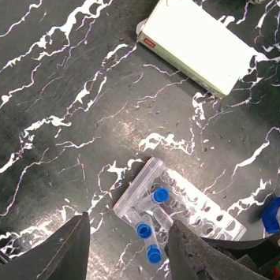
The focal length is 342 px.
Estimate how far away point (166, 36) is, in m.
0.338
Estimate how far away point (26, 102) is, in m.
0.357
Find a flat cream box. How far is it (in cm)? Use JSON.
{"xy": [198, 39], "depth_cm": 34.5}
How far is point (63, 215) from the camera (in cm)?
38.2
